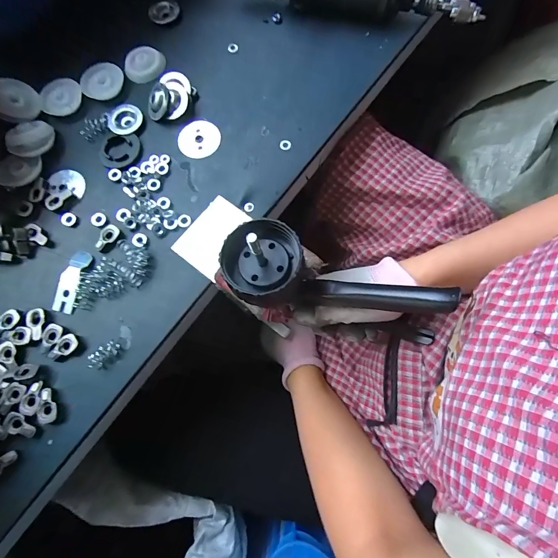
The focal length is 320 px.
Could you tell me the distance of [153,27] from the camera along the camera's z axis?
0.397 metres

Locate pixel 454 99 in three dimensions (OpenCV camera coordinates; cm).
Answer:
(28.8, -29.6, 52.8)

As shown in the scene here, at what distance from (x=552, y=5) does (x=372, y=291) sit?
868mm

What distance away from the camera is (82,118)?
14.37 inches

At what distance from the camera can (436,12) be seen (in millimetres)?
363

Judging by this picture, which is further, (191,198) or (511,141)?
(511,141)

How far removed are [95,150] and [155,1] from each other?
21.1 cm

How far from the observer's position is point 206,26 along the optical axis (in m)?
0.407

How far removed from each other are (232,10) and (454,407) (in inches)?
19.53

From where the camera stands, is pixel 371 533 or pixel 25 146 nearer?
pixel 371 533

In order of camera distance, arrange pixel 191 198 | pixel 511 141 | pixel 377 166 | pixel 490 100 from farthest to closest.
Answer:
pixel 490 100 → pixel 511 141 → pixel 377 166 → pixel 191 198

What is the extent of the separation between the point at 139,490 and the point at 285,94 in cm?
50.0

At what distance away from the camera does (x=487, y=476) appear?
0.165 metres

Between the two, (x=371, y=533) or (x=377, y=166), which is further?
(x=377, y=166)

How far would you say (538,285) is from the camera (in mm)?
208

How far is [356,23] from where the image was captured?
0.378 meters

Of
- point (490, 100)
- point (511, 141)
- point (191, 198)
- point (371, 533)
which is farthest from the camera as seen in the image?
point (490, 100)

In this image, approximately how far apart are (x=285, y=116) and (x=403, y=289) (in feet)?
0.796

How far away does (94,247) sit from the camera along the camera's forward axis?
32.6 centimetres

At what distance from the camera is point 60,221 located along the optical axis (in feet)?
1.096

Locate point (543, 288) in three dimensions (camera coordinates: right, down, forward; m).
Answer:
(0.168, 0.006, 0.204)

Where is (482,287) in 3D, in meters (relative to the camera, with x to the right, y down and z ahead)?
(0.168, 0.007, 0.264)

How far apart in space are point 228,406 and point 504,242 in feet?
1.392
